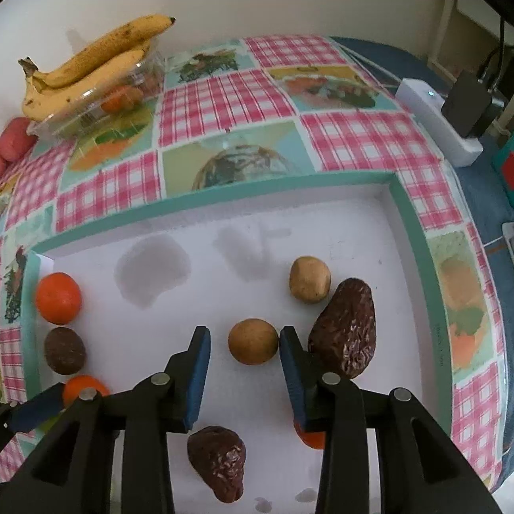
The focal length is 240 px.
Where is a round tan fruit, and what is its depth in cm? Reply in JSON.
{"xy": [252, 342], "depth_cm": 11.9}
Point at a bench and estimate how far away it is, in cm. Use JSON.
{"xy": [228, 102], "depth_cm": 19.1}
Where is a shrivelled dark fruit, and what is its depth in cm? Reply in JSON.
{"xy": [218, 461], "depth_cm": 9.6}
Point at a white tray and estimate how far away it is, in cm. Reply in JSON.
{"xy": [408, 236], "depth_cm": 13.0}
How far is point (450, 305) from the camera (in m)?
0.129
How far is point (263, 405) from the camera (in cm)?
12.8
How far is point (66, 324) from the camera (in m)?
0.144
